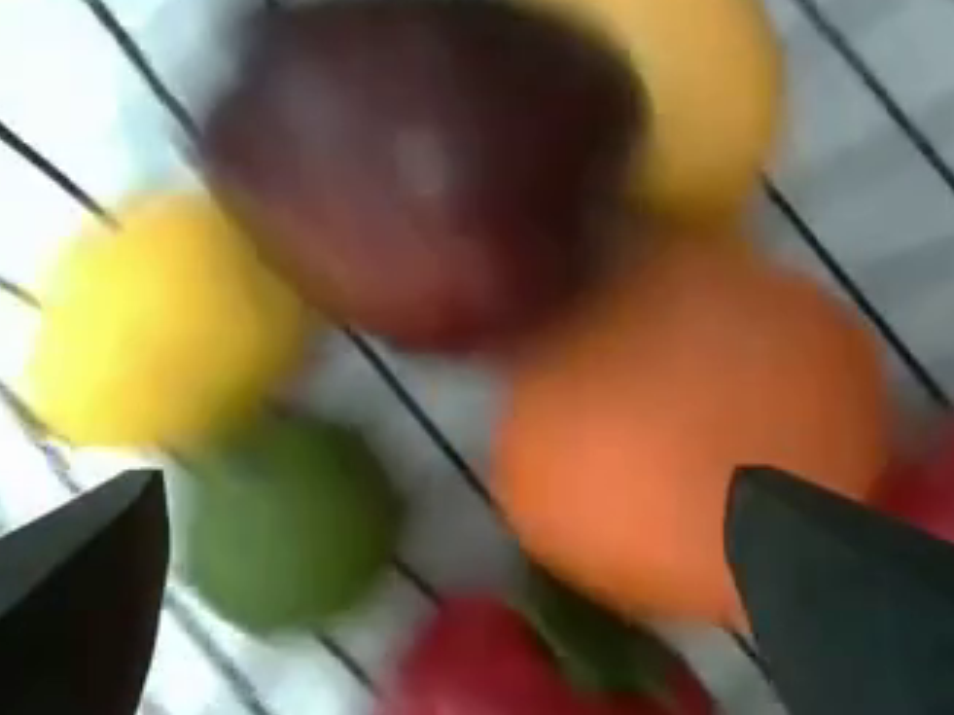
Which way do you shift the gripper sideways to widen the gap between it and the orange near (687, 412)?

left

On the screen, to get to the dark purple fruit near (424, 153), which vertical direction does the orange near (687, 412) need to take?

up

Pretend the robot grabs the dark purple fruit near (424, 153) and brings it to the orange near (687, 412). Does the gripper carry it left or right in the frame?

right

